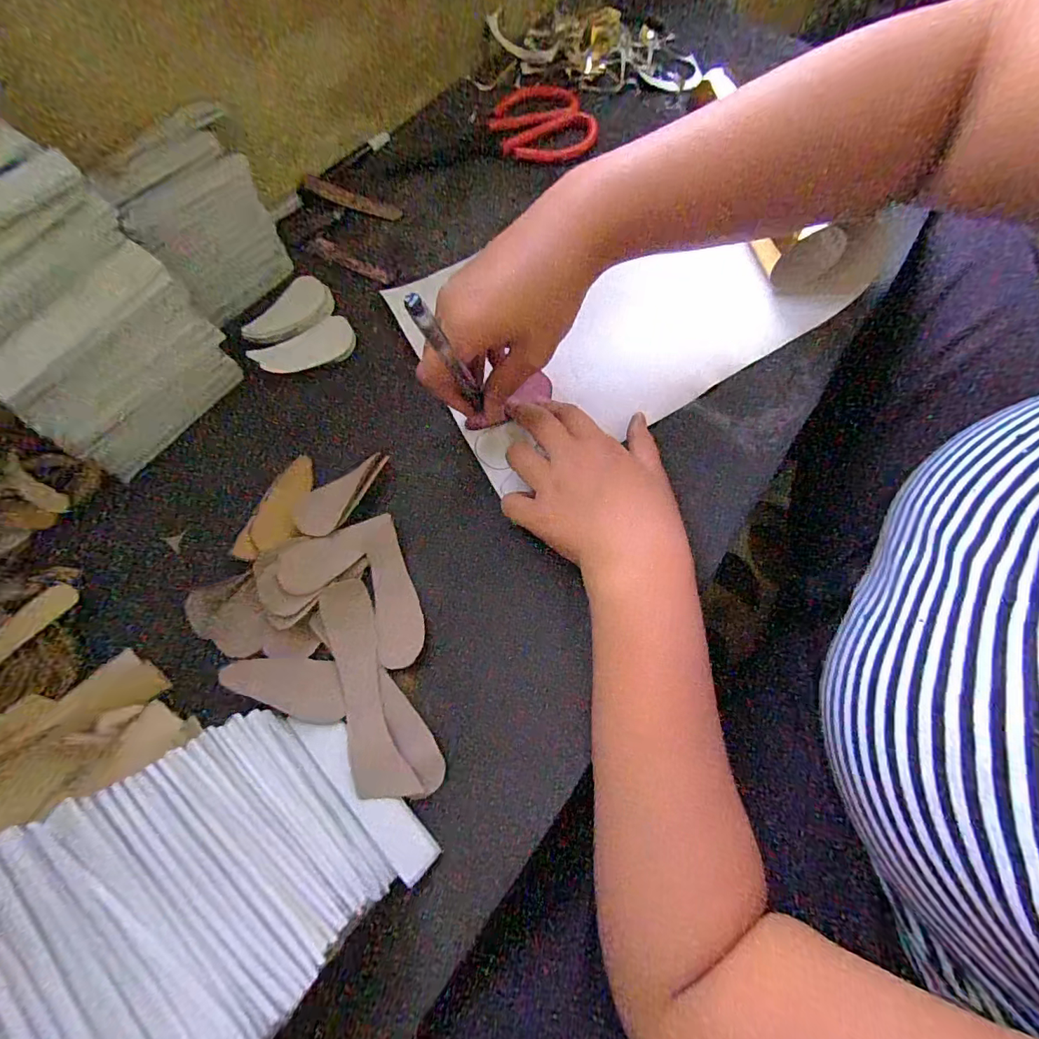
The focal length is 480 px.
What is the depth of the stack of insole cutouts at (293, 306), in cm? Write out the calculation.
Edge pixels: (247, 341), (328, 286)
True size ≈ 7.4 cm
Size in the image = √((328 - 247)² + (341 - 286)²) = 98 px
Distance = focal length · true size / size in the image = 480 · 7.4 / 98 = 36.2 cm
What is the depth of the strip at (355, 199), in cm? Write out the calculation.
Edge pixels: (302, 181), (400, 219)
True size ≈ 9.1 cm
Size in the image = √((400 - 302)² + (219 - 181)²) = 105 px
Distance = focal length · true size / size in the image = 480 · 9.1 / 105 = 41.6 cm
